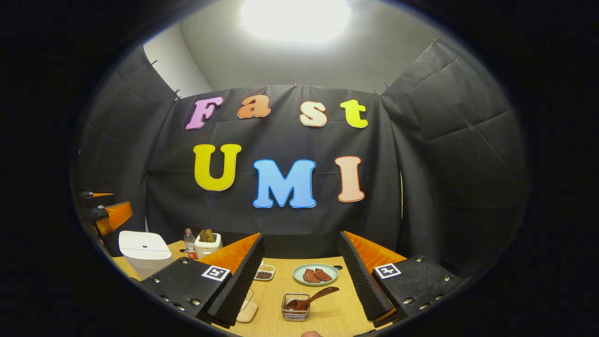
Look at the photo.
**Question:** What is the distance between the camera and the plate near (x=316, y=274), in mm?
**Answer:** Close to 493 mm.

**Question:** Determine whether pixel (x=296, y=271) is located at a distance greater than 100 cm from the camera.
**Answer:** no

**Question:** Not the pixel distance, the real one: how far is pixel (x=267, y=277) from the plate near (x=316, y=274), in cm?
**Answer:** Looks like 20.6 cm.

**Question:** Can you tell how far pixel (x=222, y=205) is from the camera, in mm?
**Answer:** Around 768 mm.

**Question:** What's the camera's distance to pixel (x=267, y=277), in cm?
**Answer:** Depth: 48.4 cm.

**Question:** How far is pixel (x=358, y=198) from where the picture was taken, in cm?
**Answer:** 82.5 cm, roughly.

